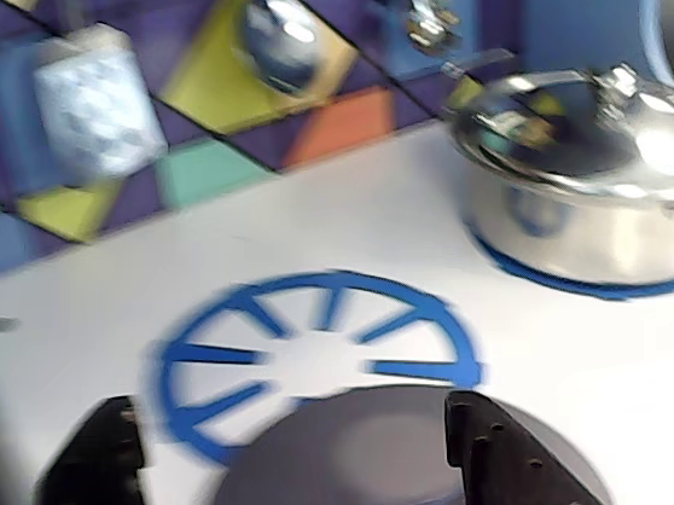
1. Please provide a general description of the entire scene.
A white surface bearing a blue burner design stands before a multicoloured tiled backdrop with hanging metallic utensils. A shiny silver pot with a lid rests at the right, while a dark grey round object appears in the foreground between two black gripper fingers.
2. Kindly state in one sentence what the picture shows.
The picture shows a gripper and a dark grey round object at a kitchen-style stovetop with a lidded silver pot.
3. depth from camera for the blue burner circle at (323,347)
Somewhere near 24.6 cm.
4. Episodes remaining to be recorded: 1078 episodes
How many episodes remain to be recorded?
1078 episodes
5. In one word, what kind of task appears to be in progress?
Cooking
